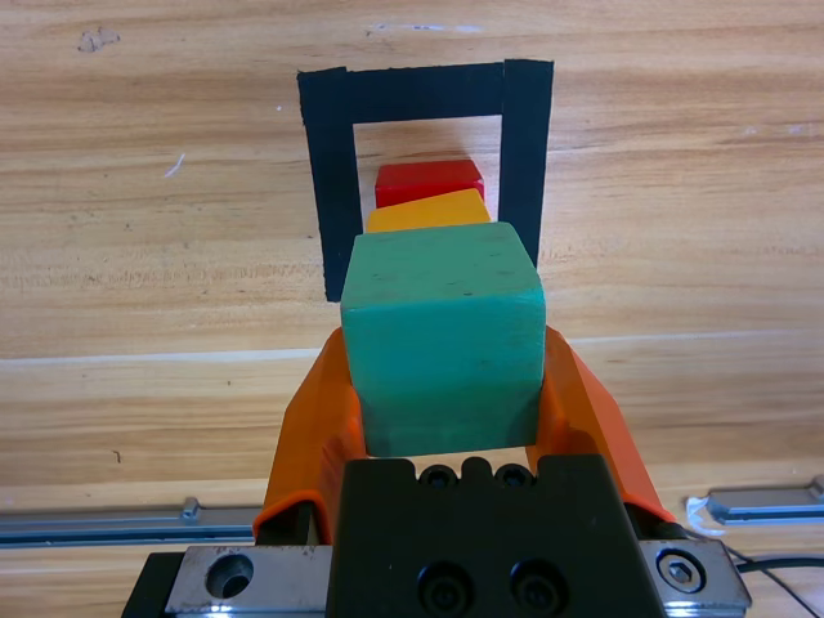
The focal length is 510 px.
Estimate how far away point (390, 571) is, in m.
0.065
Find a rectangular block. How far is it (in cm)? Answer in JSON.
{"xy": [430, 182], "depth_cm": 18.9}
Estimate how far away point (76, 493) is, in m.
0.312
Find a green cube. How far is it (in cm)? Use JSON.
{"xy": [440, 337], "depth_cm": 10.6}
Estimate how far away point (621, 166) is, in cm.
22.0
